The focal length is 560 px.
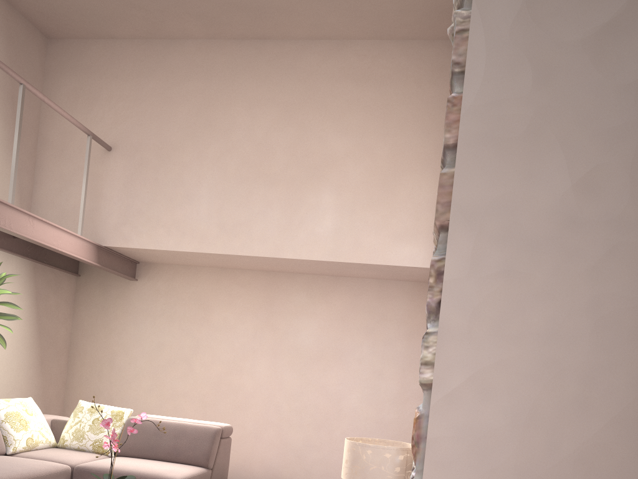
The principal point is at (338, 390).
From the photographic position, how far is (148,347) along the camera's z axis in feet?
20.3

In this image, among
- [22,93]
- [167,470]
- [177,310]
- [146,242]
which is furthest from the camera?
[177,310]

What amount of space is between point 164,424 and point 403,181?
297 cm

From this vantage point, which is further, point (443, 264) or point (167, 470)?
point (167, 470)

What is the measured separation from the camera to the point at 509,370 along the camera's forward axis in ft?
1.67

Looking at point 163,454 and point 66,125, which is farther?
point 66,125

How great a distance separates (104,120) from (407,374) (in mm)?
3891

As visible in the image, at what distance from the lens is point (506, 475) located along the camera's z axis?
1.66ft

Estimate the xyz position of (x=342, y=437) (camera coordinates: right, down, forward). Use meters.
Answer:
(0.05, 0.48, 5.82)

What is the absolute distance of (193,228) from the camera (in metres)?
5.38

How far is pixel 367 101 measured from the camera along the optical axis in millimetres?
5121

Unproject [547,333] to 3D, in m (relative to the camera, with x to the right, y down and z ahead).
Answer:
(0.19, -0.05, 0.50)

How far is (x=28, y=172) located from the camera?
5570 mm

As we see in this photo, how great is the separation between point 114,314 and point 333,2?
147 inches

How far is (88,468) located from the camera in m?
3.91

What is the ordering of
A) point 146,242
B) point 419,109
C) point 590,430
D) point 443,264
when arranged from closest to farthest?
point 590,430, point 443,264, point 419,109, point 146,242

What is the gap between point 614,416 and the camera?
49cm

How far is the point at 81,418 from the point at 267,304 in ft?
7.39

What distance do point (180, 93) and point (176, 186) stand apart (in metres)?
0.88

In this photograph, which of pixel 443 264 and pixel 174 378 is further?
pixel 174 378

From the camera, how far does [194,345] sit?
609cm

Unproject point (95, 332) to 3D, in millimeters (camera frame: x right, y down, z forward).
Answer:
(-2696, -649, 6278)

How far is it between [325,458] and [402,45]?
155 inches
